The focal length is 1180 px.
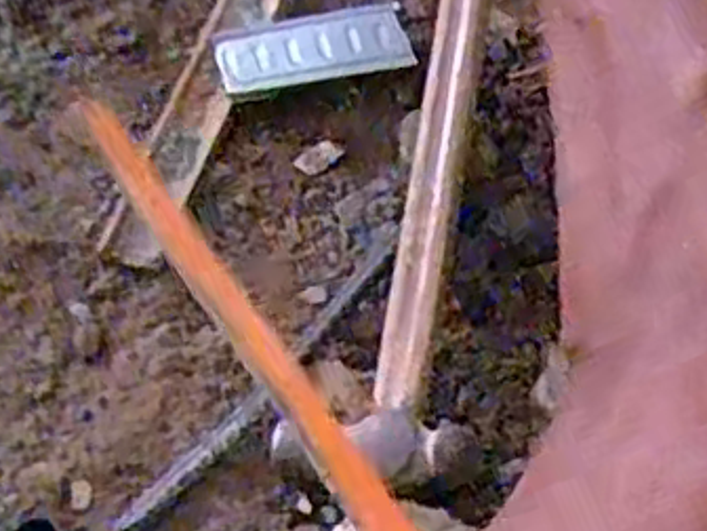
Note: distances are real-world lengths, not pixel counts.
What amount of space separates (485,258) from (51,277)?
0.204 metres

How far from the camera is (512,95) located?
607 mm

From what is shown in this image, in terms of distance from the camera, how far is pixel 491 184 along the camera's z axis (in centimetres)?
57.2

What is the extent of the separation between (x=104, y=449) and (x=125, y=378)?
0.113ft

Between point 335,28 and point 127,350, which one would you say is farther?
point 335,28

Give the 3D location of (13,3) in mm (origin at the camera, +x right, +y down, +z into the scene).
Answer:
(-176, -136, 618)

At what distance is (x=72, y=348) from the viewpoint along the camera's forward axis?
1.775 ft

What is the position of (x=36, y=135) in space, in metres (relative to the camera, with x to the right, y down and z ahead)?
(-0.158, -0.065, 0.595)

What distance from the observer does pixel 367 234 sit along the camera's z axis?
1.855 ft

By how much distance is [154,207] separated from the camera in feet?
1.059

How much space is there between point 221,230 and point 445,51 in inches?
5.45

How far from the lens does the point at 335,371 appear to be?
520 millimetres

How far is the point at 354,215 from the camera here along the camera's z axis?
22.49 inches

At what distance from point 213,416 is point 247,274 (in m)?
0.073

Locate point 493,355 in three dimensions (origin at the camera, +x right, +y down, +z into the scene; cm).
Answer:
(6.4, 4.1, 54.1)

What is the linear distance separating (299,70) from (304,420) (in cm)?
34.4

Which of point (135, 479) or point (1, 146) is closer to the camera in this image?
point (135, 479)

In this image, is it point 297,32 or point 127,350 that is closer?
point 127,350

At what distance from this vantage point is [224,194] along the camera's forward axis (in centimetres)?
57.4

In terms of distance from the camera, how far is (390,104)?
0.592 metres
